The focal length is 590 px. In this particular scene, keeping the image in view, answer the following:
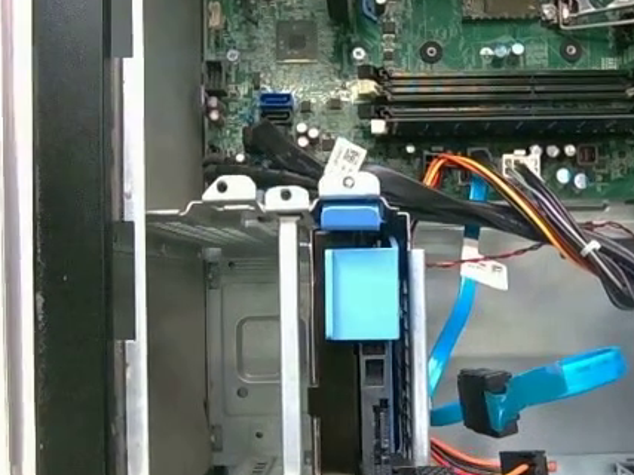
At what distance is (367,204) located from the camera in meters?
0.171

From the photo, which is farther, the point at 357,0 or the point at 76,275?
the point at 357,0

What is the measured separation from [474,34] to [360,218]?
0.194 metres

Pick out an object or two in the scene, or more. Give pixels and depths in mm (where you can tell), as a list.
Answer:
- disk (360, 293): 166 mm
- grey metal drive cage (235, 351): 324 mm
- blue data cable (535, 391)

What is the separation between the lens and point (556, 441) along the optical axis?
1.018 ft

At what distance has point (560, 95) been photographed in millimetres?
298

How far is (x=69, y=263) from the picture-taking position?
0.513 feet

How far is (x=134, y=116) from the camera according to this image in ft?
0.542

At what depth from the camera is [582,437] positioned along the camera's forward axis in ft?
1.015

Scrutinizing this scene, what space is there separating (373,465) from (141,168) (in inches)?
4.16

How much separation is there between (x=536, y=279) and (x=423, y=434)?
0.571ft

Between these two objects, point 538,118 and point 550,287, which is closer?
point 538,118

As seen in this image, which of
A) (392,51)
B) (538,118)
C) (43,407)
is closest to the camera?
(43,407)

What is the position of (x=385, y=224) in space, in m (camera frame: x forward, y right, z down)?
(0.177, 0.021, -0.004)

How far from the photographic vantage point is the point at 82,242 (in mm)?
157

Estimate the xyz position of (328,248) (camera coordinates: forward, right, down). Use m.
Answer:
(0.171, 0.004, 0.003)

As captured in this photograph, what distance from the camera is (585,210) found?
0.303 metres

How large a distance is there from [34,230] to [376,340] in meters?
0.096
